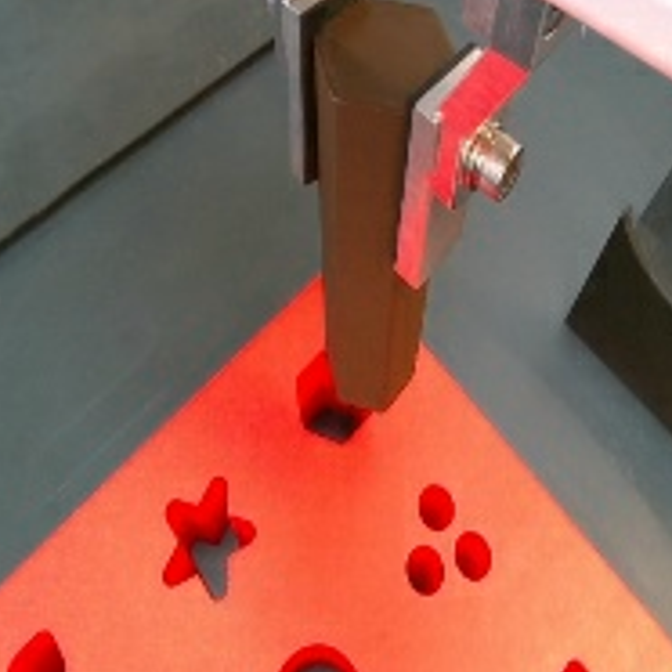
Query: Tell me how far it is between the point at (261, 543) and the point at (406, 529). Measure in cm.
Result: Around 5.9 cm.
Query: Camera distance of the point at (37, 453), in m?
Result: 0.292 m.
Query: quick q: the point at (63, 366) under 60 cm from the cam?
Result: Yep
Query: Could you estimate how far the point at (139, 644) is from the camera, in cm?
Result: Roughly 21.4 cm.
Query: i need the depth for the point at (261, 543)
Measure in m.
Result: Close to 0.229 m.
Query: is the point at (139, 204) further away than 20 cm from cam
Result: Yep
